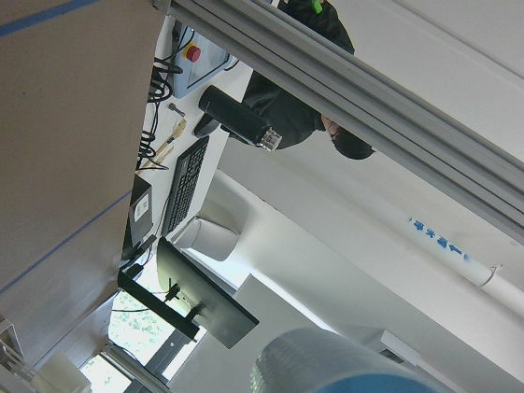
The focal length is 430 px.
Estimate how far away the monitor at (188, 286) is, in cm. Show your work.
Actual size ≈ 31.1 cm
Edges: (157, 258), (243, 335)
Size in the image = √((243 - 157)² + (335 - 258)²) = 115 px
Distance from the camera = focal length × actual size / size in the image = 430 × 31.1 / 115 = 116.3 cm
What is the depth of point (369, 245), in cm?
242.1
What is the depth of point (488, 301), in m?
2.39
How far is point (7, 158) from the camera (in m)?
0.47
